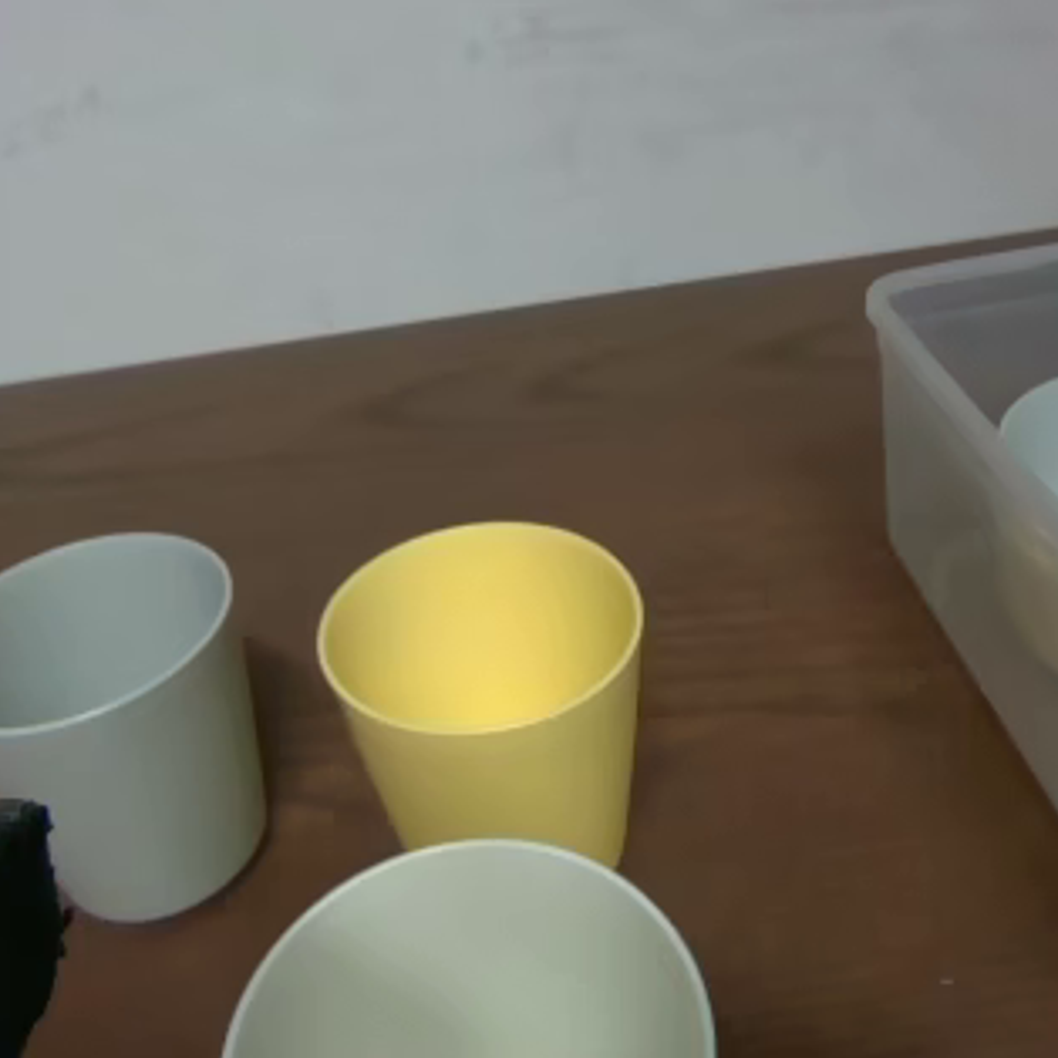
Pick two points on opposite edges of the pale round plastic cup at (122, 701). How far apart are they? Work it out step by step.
True size ~ 10.1 cm
Opposite edges: (14, 566), (248, 858)
Size in the image = sqrt((248 - 14)**2 + (858 - 566)**2) = 374 px
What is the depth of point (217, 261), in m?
0.563
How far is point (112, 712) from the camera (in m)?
0.244
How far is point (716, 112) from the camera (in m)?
0.554
